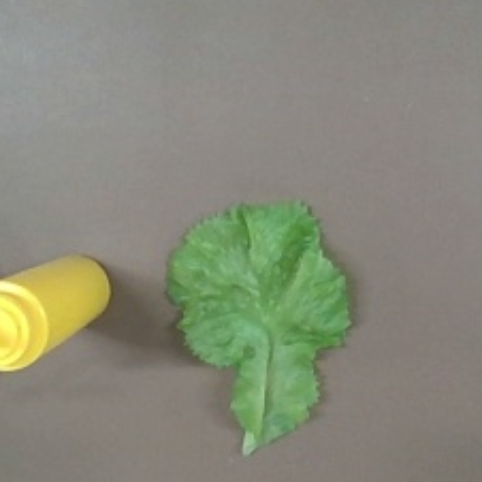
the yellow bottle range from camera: 16.4 inches
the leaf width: 4.4 inches
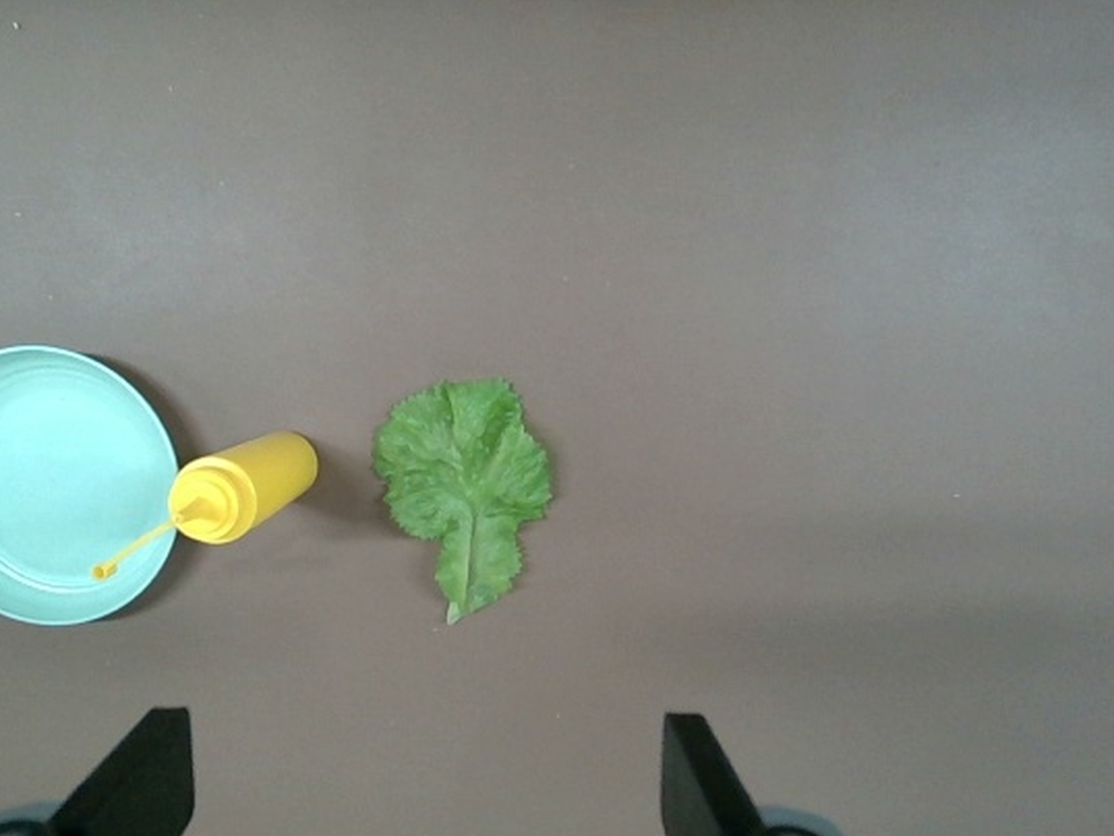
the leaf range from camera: 21.5 inches
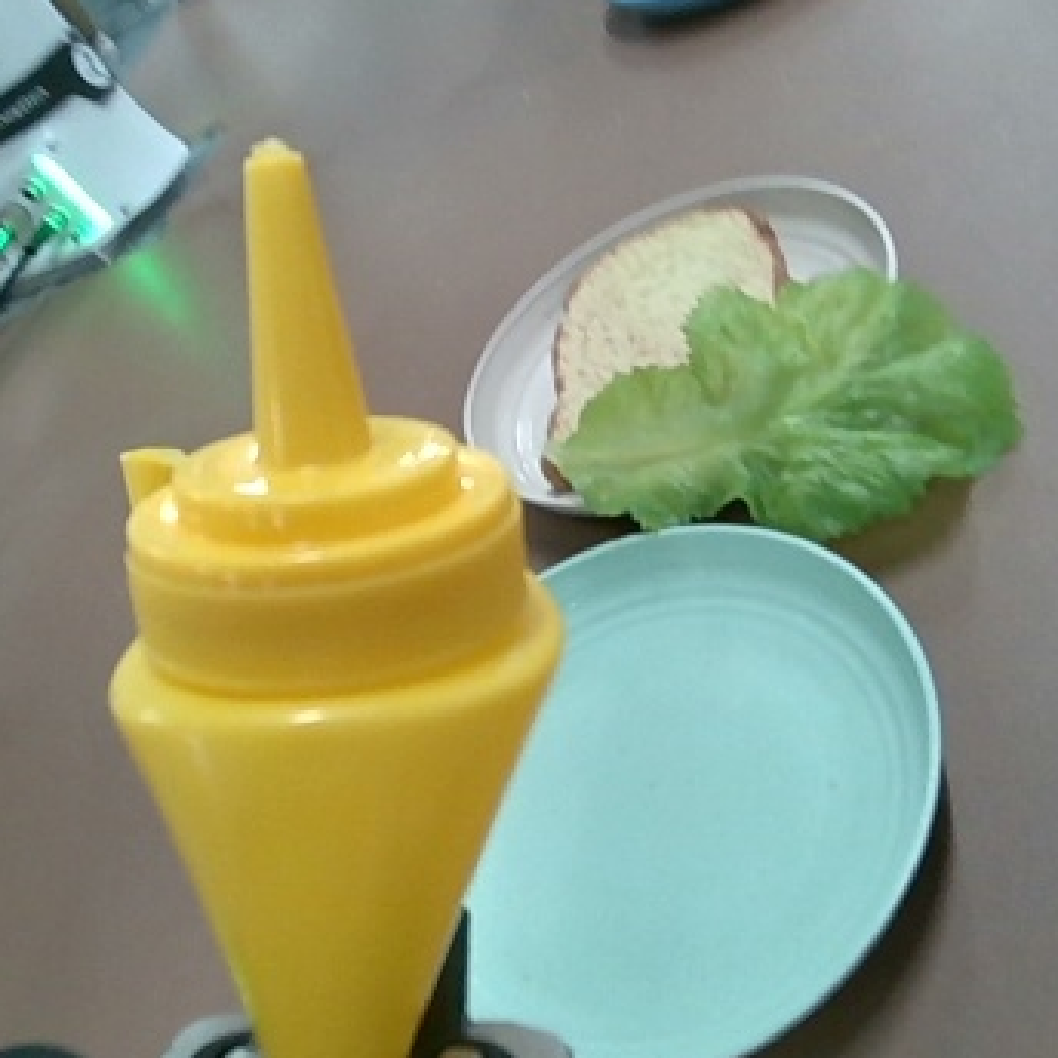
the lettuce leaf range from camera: 17.1 inches
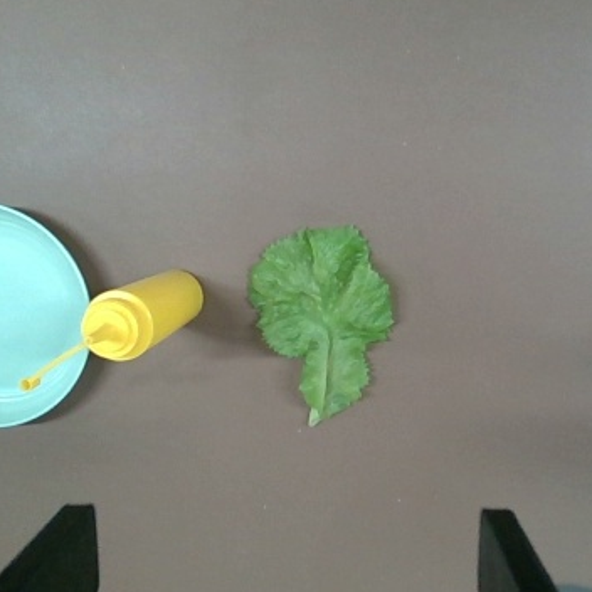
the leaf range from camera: 21.4 inches
